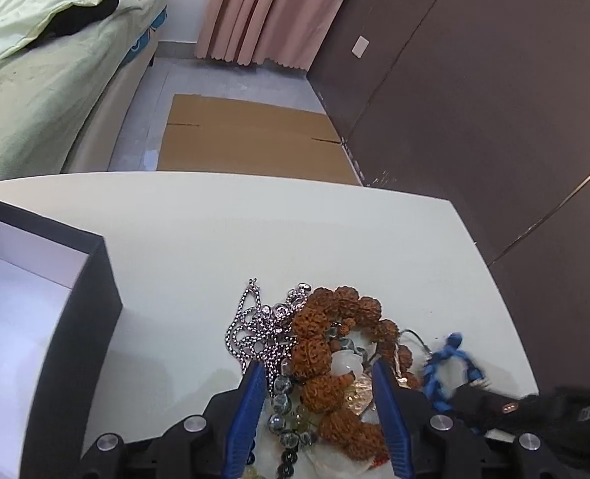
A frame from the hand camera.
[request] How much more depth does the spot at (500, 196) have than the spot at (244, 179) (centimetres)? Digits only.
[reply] 34.8
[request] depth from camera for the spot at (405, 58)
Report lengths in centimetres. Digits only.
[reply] 86.9
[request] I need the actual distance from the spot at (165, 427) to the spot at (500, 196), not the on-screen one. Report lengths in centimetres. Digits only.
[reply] 73.1
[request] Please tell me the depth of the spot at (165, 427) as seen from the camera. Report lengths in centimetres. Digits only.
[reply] 11.6
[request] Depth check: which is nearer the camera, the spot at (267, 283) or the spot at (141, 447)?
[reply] spot at (141, 447)
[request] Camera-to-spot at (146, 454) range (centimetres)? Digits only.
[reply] 6.2
